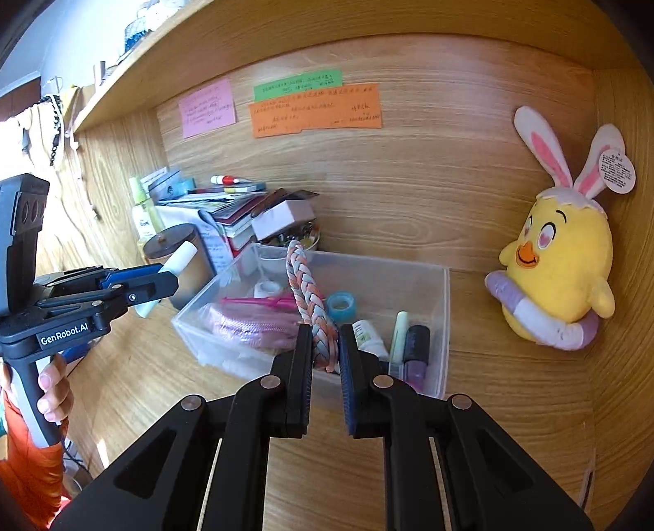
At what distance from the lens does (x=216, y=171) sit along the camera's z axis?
437 mm

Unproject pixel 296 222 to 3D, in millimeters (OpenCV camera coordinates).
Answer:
(-44, -61, 360)

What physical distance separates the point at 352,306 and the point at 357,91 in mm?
283

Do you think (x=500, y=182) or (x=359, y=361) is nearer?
(x=359, y=361)

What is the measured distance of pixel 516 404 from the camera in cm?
17.4

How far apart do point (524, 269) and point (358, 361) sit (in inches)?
9.21

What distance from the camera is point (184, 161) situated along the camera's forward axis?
45.0 cm

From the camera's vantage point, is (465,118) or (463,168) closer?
(465,118)

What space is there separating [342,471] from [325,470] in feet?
0.047

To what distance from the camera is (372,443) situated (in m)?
0.180

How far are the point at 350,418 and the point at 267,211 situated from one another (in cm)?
32.8

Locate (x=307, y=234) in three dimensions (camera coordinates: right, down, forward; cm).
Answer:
(-3.0, -4.7, 38.2)

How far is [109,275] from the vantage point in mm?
145

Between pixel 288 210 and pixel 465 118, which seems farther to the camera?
pixel 288 210

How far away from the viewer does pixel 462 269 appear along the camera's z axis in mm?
361

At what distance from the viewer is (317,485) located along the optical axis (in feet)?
0.495

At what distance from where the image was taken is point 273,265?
357mm
